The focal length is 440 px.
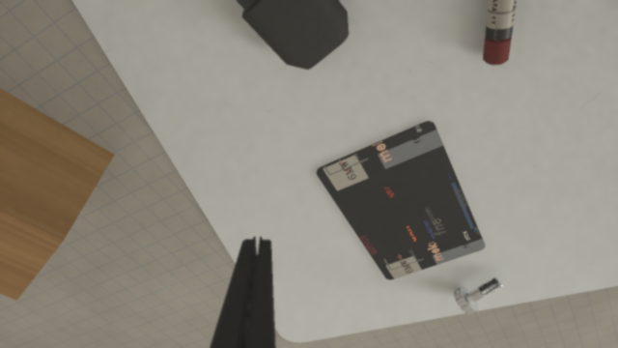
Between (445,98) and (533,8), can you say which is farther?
(445,98)

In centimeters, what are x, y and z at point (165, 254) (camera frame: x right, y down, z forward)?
(-7.4, 4.1, 22.4)

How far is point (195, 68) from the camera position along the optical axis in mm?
161

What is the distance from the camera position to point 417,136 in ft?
0.59

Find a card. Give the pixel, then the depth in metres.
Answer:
(404, 202), 0.202 metres

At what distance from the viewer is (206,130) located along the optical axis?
0.583ft

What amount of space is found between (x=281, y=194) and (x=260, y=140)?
0.03m

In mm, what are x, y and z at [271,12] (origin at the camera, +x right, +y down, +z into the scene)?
(-12, -51, 137)

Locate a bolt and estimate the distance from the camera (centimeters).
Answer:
(471,296), 23.3 centimeters

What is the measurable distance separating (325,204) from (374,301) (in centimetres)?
7.9

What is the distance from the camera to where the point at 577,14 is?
0.15 m

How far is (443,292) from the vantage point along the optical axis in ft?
0.80

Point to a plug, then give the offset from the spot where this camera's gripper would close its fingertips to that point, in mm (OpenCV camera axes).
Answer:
[298, 28], offset (9, -65, 34)

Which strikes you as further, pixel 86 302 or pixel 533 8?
pixel 86 302

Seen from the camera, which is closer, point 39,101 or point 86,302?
point 39,101

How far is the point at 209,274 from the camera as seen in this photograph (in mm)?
234

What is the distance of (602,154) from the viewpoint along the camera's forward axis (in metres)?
0.19

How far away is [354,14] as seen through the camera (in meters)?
0.15

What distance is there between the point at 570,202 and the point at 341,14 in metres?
0.14

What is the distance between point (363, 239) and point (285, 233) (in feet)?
0.13
